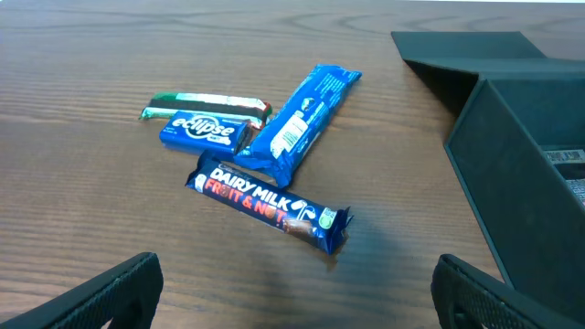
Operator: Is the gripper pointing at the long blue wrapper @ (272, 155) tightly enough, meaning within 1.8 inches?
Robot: Yes.
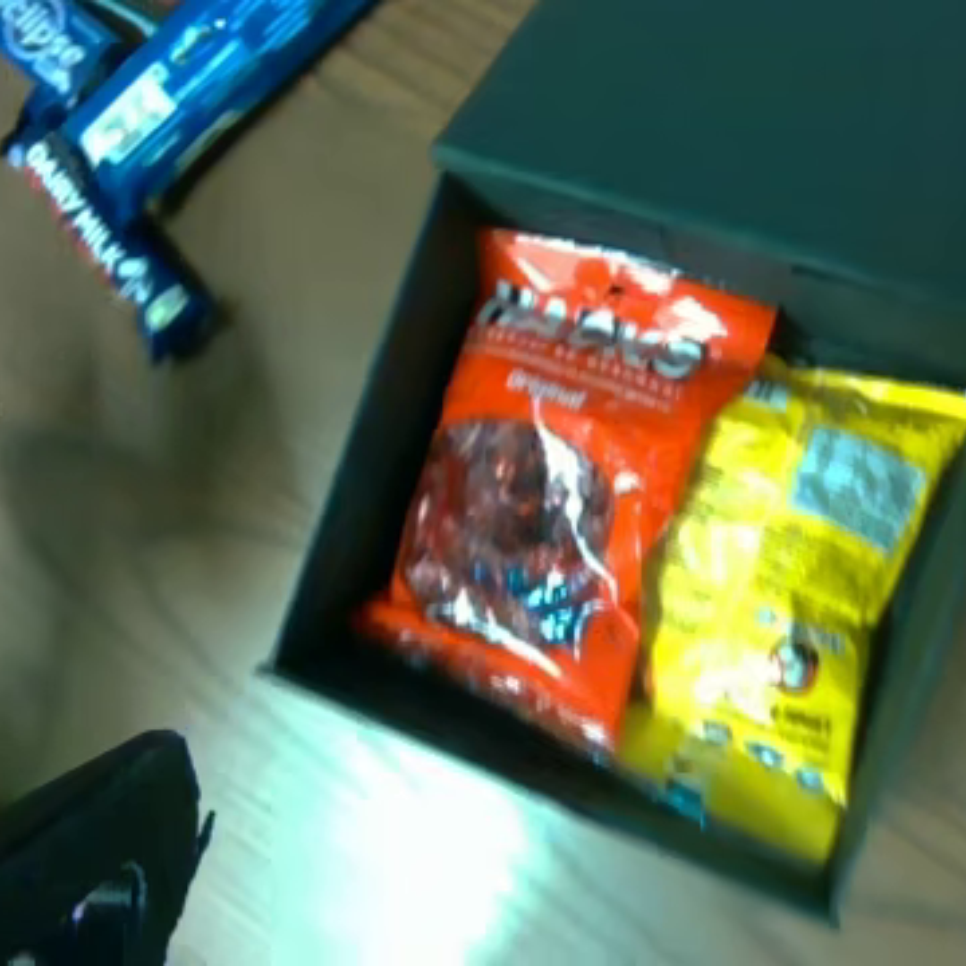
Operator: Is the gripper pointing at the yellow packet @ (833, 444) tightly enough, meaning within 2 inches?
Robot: No.
